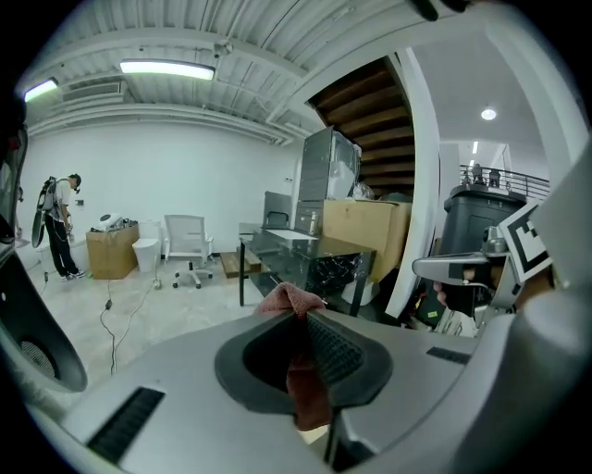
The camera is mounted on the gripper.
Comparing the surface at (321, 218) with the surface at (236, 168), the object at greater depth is the surface at (236, 168).
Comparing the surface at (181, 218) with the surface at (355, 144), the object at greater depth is the surface at (355, 144).
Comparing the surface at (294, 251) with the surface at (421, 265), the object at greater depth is the surface at (294, 251).
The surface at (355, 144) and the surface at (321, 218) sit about 1192mm from each other.
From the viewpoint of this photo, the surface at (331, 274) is 513mm away.
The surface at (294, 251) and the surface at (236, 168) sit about 2681mm from each other.
